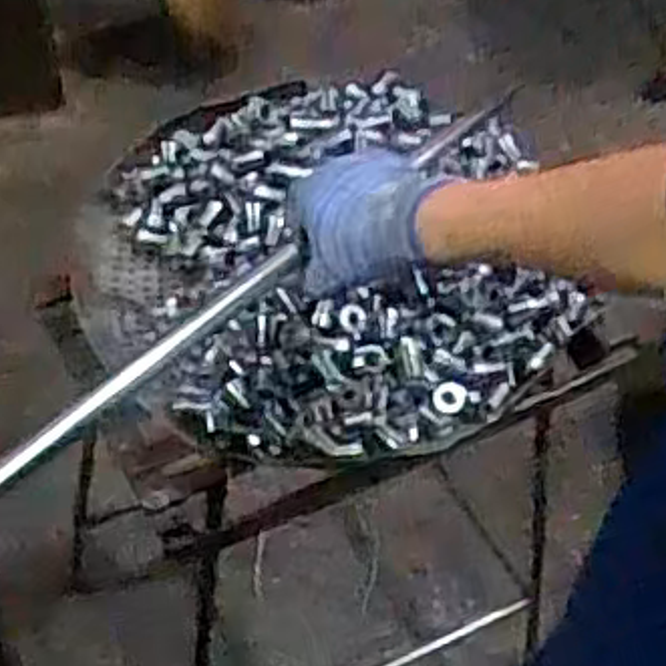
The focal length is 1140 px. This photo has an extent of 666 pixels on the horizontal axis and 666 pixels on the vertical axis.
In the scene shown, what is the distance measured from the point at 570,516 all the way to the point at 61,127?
1167mm

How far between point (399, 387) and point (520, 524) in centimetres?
77.3

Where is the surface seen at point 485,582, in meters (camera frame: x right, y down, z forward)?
(0.203, 0.331, 1.499)

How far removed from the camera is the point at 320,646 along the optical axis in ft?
4.749

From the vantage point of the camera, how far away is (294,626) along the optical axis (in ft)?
4.741

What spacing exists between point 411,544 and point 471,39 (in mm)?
1237

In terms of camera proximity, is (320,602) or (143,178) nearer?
(143,178)

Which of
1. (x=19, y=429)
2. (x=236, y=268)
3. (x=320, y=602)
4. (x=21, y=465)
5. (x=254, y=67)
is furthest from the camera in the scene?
(x=254, y=67)

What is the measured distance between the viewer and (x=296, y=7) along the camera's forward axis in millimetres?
2230

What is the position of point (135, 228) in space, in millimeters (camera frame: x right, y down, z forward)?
(-158, -84, 909)

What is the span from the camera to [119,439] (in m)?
0.820

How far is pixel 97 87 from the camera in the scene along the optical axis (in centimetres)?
204.2

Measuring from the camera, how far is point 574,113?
227.0 centimetres

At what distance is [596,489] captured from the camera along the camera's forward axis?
140.9 cm

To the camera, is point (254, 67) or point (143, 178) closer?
point (143, 178)

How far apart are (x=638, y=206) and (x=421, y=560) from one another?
1.012 m

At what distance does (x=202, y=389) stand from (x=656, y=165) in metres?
0.372

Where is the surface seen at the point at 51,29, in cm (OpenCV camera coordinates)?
(-55.2, -59.4, 223.9)

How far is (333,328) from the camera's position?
2.627ft

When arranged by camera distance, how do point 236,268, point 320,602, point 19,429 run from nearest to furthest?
point 236,268 < point 320,602 < point 19,429

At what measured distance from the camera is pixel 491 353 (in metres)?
0.824

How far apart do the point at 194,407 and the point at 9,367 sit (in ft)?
3.448
